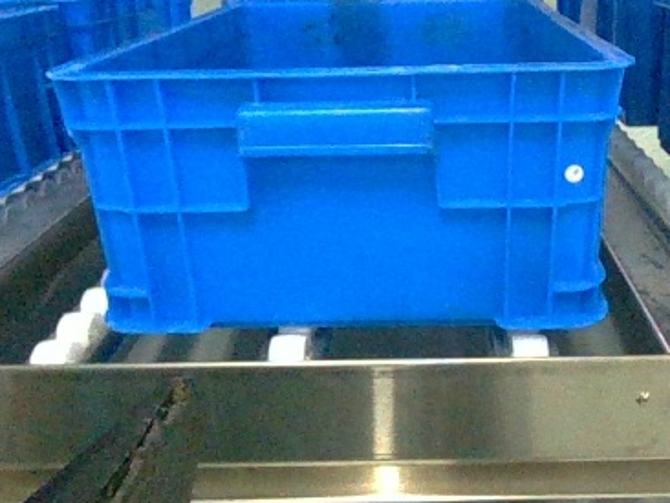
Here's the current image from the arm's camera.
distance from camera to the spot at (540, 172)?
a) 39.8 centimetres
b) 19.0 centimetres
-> a)
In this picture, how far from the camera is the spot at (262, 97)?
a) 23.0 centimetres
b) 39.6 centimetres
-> b)
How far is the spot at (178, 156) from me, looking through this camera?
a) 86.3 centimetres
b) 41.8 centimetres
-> b)
